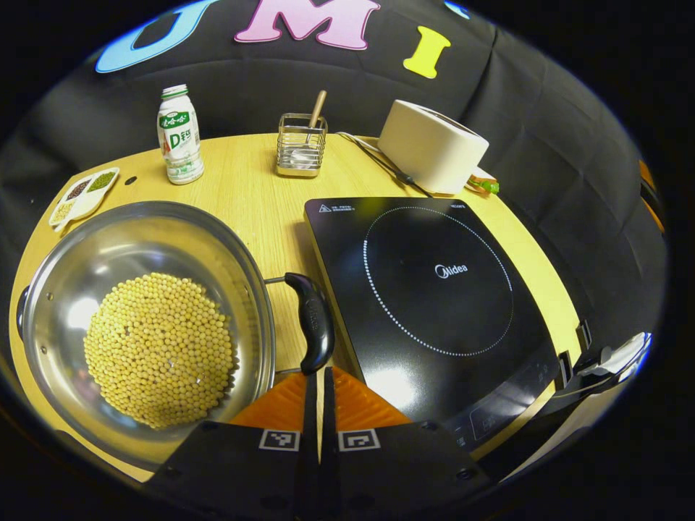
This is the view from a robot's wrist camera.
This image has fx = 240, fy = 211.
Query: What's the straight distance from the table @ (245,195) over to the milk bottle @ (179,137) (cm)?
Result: 15.4
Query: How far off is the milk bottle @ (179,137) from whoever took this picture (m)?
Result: 0.225
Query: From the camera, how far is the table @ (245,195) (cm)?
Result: 31.2
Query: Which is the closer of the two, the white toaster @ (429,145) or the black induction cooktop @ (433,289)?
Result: black induction cooktop
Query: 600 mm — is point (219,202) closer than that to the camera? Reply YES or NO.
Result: YES
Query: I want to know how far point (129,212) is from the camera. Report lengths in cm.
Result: 15.5
